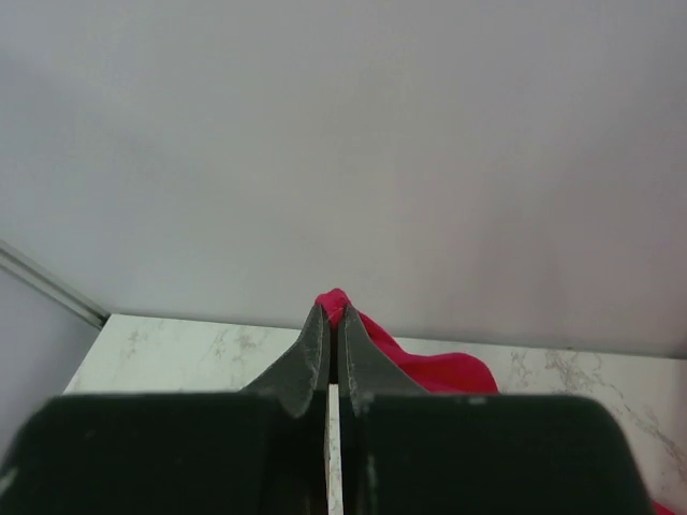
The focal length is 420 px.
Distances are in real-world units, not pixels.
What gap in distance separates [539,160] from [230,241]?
32.3cm

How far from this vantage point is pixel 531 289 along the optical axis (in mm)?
405

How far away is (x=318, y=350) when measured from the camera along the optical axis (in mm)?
102

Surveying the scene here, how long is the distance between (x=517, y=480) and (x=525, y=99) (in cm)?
27.4

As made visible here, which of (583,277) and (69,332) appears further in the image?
(69,332)

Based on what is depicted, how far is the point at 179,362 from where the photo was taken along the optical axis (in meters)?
0.653

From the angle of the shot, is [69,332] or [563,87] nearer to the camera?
[563,87]

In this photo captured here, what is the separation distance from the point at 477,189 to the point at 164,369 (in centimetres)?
55.4

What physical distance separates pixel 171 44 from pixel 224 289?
34.5cm

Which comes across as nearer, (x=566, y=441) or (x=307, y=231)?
(x=566, y=441)

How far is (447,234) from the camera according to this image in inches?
14.69

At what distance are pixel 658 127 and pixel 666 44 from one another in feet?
0.172

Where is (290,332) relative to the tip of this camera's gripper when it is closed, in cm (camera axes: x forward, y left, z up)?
(48.3, 7.5, -9.0)

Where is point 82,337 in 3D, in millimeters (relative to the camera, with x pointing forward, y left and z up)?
(779, 486, -148)

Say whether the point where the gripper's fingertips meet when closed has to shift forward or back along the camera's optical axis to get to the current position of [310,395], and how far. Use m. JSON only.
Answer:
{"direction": "back", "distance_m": 0.074}

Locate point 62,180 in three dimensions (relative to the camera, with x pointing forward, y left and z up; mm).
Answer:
(453, 304, 85)

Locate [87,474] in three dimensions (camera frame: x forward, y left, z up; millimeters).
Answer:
(31, 19, -16)

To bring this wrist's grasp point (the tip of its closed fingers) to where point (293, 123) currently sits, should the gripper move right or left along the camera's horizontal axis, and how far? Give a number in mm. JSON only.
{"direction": "left", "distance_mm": 34}

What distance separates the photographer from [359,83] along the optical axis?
276mm

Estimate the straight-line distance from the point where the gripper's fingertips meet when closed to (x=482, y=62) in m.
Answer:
0.188

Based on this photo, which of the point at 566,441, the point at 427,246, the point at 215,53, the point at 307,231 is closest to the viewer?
the point at 566,441

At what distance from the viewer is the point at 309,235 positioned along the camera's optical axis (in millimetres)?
424

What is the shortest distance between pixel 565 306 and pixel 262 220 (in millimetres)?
314

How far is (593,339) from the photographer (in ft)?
1.471

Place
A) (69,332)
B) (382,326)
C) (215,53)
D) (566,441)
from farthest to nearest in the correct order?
(69,332)
(382,326)
(215,53)
(566,441)

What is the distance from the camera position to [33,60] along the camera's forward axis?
32.8cm

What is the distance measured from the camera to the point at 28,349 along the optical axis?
69.5 cm
